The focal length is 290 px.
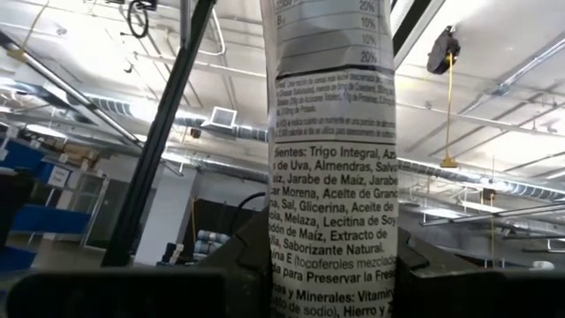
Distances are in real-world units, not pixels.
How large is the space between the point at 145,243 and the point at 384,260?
525.3cm

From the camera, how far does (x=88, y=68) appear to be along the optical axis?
145.16 inches

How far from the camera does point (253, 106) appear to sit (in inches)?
156.08

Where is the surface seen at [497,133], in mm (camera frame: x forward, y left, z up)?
(3361, -2546, 320)

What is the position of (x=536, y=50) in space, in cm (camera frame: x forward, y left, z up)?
(225.7, -202.0, 87.9)

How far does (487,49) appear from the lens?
232.3 centimetres

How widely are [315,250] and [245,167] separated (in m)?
4.984

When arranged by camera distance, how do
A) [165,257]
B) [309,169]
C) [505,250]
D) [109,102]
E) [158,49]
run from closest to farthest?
[309,169]
[165,257]
[158,49]
[109,102]
[505,250]

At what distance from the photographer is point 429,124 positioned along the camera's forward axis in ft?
11.348

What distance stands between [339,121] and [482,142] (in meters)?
4.319

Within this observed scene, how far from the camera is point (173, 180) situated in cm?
503.0

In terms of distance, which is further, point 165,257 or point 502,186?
point 502,186

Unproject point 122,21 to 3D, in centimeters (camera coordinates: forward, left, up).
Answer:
(285.5, 163.3, 140.6)

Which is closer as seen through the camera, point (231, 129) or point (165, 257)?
point (165, 257)

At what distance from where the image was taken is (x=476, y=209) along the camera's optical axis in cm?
465.3

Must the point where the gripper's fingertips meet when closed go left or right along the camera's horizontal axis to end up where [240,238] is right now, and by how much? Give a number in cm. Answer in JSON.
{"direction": "left", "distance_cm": 2.1}

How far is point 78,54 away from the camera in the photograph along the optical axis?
3.466 meters

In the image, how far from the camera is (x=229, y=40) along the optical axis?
2939 millimetres

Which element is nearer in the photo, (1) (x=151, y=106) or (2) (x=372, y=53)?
(2) (x=372, y=53)

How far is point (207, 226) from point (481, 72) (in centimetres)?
408.5

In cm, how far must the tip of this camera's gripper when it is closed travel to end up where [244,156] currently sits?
504.5

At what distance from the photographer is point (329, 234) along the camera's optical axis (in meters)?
0.061

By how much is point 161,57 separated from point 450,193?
4.689 m

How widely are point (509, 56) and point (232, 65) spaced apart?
2666mm

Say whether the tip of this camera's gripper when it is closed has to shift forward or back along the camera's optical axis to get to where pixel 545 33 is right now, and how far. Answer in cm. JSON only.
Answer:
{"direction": "forward", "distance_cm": 200.2}

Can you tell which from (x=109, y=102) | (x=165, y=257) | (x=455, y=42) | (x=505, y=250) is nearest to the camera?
(x=455, y=42)

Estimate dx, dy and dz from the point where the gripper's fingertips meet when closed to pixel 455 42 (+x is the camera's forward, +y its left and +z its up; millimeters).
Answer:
(2004, -1272, 900)
